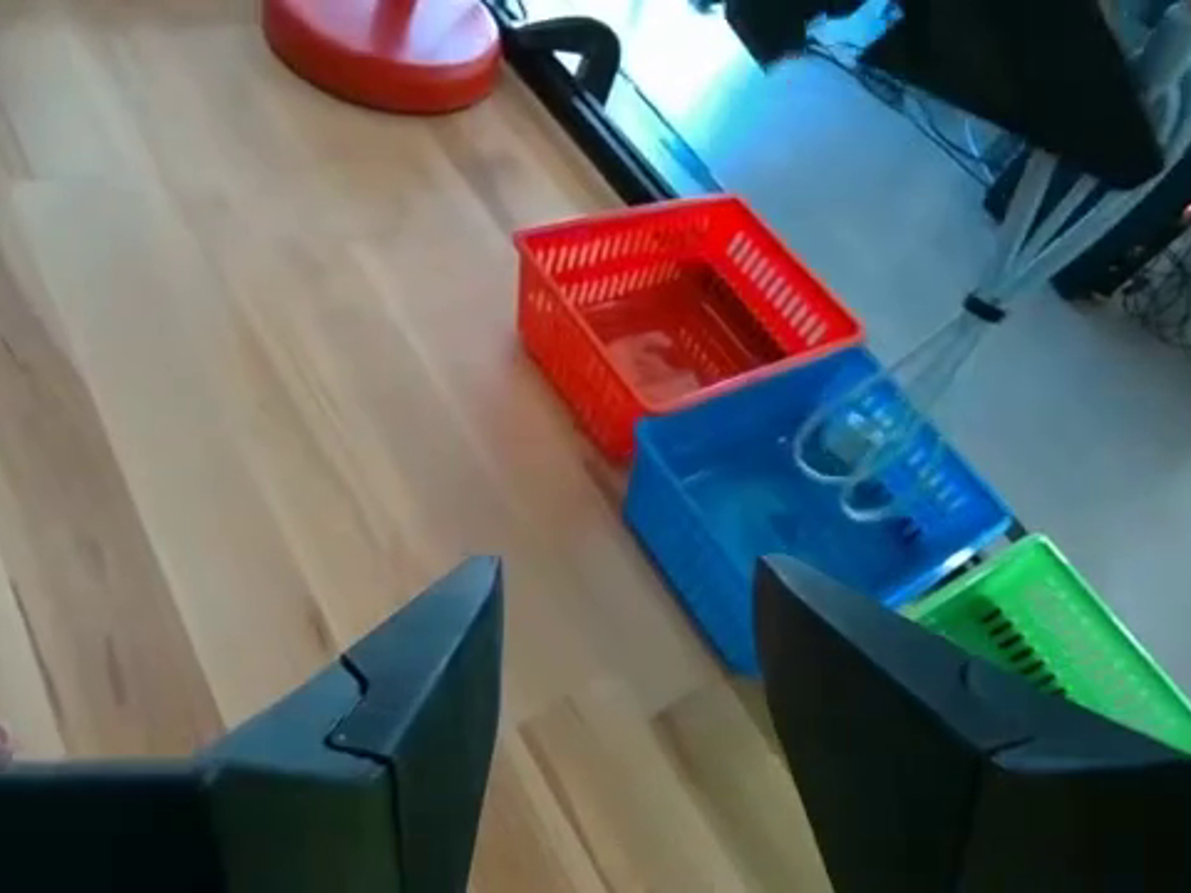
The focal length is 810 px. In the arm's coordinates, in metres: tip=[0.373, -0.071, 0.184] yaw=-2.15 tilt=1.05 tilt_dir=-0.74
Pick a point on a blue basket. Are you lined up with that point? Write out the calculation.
Blue basket: at (810, 507)
Spot straight below the gripper: (437, 873)
Error right in the image ≈ 0.170 m
Error up in the image ≈ 0.173 m
Image right, in the arm's axes = (cos(yaw), sin(yaw)) = (cos(-2.15), sin(-2.15)) = (-0.547, -0.837)
Image up, in the arm's axes = (-sin(yaw), cos(yaw)) = (0.837, -0.547)
Move = error right * image right + error up * image up = 0.170 * (-0.547, -0.837) + 0.173 * (0.837, -0.547) = (0.052, -0.237) m
Target = tip + move = (0.373, -0.071) + (0.052, -0.237) = (0.425, -0.308) m
Length of the move = sqrt(0.052^2 + (-0.237)^2) = 0.243 m
Lined up (within 0.02 m)? 0.243 >= 0.02, so no
